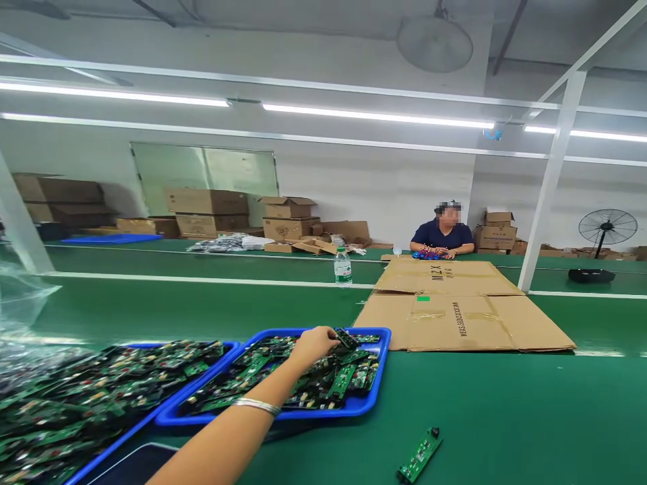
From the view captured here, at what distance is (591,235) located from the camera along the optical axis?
7.028 feet

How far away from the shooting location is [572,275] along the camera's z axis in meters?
0.781

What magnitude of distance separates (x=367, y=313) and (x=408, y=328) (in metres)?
0.170

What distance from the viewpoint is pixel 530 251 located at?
631 millimetres

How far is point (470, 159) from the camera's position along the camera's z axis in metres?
2.190

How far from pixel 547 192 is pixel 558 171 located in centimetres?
10.6

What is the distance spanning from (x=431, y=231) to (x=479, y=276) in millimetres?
798

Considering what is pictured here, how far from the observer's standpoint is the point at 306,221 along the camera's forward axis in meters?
3.645

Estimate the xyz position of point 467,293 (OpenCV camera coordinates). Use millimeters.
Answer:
(542, 294, 765)

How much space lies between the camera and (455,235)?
5.278 feet

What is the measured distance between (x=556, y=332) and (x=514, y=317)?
0.446ft

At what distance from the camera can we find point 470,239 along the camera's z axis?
5.290 feet

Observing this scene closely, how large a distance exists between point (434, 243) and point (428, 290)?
3.096 feet

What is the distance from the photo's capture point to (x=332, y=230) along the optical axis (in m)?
4.136

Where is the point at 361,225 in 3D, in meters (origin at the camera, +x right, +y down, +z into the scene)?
(0.574, -0.393, 3.958)

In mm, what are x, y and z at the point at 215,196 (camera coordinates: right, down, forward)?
(-1610, -1040, 5127)

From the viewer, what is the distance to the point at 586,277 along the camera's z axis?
0.731 m
